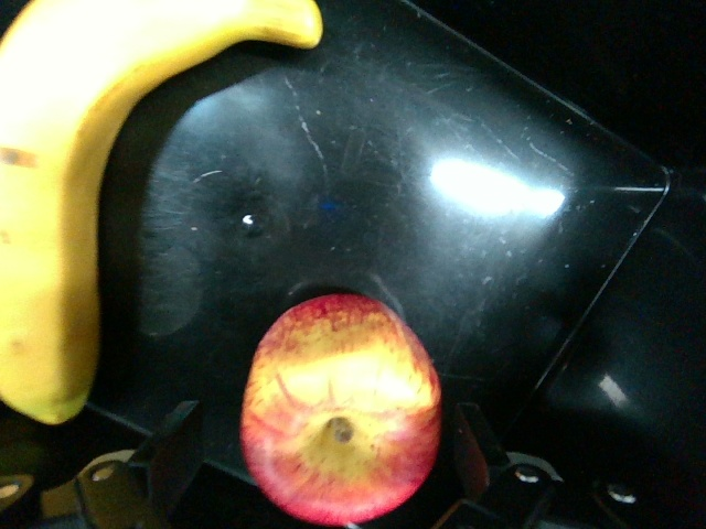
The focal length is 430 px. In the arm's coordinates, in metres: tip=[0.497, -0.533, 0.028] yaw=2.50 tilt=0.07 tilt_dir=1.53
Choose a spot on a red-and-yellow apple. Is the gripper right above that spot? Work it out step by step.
Red-and-yellow apple: pixel (339, 414)
Spot straight below the gripper: (329, 430)
Gap right in the image ≈ 0.004 m
Gap up in the image ≈ 0.025 m
Image right, in the arm's axes = (cos(yaw), sin(yaw)) = (cos(2.50), sin(2.50)) = (-0.801, 0.598)
Image up, in the arm's axes = (-sin(yaw), cos(yaw)) = (-0.598, -0.801)
Move = gap right * image right + gap up * image up = 0.004 * (-0.801, 0.598) + 0.025 * (-0.598, -0.801) = (-0.018, -0.018) m
Goal = tip + move = (0.497, -0.533) + (-0.018, -0.018) = (0.479, -0.551) m
Length of the move = sqrt((-0.018)^2 + (-0.018)^2) = 0.025 m
Lined up (within 0.02 m)? 0.025 >= 0.02, so no
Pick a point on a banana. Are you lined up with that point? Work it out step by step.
Banana: pixel (55, 220)
Spot straight below the gripper: (329, 430)
Gap right in the image ≈ -0.089 m
Gap up in the image ≈ 0.083 m
Image right, in the arm's axes = (cos(yaw), sin(yaw)) = (cos(2.50), sin(2.50)) = (-0.801, 0.598)
Image up, in the arm's axes = (-sin(yaw), cos(yaw)) = (-0.598, -0.801)
Move = gap right * image right + gap up * image up = -0.089 * (-0.801, 0.598) + 0.083 * (-0.598, -0.801) = (0.022, -0.120) m
Goal = tip + move = (0.497, -0.533) + (0.022, -0.120) = (0.519, -0.653) m
Length of the move = sqrt(0.022^2 + (-0.120)^2) = 0.122 m
Lined up (within 0.02 m)? 0.122 >= 0.02, so no
